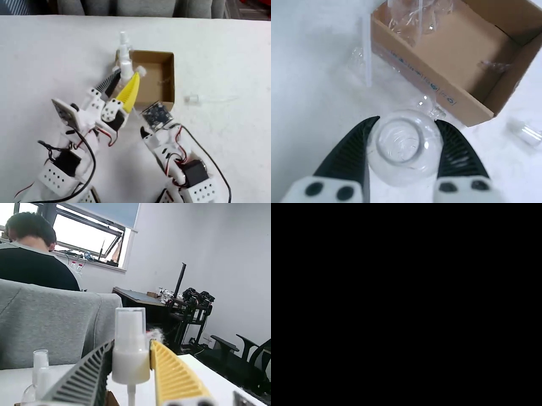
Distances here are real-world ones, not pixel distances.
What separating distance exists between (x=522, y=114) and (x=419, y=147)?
187 millimetres

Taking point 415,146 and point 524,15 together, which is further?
point 524,15

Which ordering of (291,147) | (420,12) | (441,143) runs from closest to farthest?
(441,143) → (291,147) → (420,12)

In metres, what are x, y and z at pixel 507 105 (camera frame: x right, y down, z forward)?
(0.123, 0.005, 0.242)

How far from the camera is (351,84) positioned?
217 mm

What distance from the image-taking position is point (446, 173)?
8.6 cm

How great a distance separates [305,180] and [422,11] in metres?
0.233

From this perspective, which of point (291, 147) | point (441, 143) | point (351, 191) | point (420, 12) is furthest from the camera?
point (420, 12)

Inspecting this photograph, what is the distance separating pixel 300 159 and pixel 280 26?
0.160 m

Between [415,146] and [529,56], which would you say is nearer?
[415,146]

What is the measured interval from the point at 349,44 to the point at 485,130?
192 mm

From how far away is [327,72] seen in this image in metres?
0.218

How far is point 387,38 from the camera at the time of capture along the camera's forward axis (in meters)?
0.197

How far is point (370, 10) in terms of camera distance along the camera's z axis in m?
0.255

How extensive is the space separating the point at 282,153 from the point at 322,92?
71 mm

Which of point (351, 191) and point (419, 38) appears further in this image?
point (419, 38)

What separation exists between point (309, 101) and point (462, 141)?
0.170 metres

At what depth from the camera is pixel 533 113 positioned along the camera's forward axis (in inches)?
9.59

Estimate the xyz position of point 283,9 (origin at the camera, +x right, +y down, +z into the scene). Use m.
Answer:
(-0.159, -0.115, 0.236)

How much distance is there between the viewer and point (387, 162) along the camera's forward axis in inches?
4.33

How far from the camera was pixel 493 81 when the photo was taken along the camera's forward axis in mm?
244

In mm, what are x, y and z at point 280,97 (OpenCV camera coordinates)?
(-138, -4, 202)

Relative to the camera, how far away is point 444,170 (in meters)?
0.088
